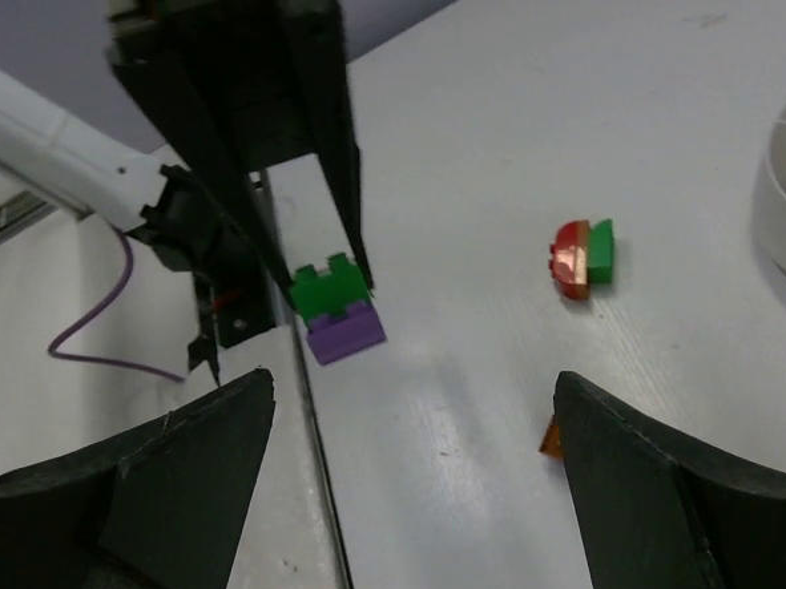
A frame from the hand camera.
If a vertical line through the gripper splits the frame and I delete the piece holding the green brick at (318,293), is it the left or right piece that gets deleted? Left.
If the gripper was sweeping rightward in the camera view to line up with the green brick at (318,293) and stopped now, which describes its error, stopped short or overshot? Overshot.
